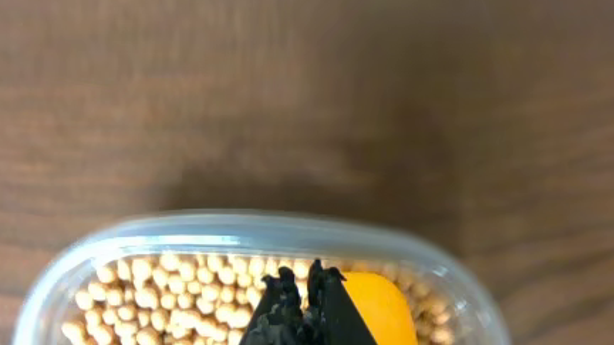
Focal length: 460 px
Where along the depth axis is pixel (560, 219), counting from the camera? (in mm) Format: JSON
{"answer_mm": 227}

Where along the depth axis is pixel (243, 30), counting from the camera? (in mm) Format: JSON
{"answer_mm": 235}

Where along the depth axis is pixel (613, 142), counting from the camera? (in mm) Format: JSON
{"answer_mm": 231}

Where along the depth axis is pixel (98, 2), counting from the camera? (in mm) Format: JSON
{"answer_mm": 236}

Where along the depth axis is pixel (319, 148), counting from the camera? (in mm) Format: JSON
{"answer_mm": 229}

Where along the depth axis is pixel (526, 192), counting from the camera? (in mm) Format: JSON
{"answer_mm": 228}

